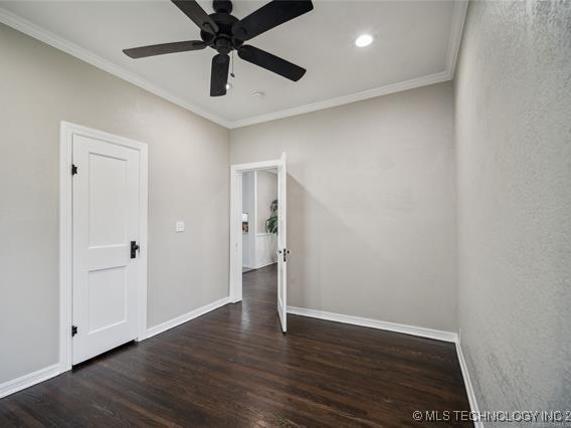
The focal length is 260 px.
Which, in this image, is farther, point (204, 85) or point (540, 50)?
point (204, 85)

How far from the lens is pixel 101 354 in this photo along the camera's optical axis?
8.12 ft

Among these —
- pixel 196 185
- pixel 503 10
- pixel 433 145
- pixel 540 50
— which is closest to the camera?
pixel 540 50

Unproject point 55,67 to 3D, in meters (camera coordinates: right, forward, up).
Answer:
(-2.02, 2.19, 1.29)

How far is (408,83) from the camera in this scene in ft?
10.0

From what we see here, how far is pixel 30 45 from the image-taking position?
205 cm

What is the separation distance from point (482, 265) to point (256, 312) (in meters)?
2.88

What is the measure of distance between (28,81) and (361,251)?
3.66 meters

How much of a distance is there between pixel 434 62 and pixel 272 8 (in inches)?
80.2

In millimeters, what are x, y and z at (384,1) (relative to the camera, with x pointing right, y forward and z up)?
(716, 1927, 1550)

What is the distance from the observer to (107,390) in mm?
1990

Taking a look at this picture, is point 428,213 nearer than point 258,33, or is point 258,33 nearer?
point 258,33

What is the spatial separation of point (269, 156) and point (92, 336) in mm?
3029

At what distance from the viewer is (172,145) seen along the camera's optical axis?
3294mm

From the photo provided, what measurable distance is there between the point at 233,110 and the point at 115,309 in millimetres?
2919

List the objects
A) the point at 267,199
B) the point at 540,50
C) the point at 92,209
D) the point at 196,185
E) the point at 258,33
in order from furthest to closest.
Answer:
the point at 267,199 > the point at 196,185 > the point at 92,209 > the point at 258,33 > the point at 540,50

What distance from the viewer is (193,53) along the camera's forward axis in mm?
2436

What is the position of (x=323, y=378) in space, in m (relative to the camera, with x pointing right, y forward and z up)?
(0.31, 2.19, -1.38)

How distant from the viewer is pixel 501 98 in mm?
1191

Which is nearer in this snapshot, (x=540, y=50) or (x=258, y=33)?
(x=540, y=50)

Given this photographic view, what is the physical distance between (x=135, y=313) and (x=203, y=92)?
274 cm

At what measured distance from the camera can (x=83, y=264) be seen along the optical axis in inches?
92.4

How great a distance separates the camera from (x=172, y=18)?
2.01 meters
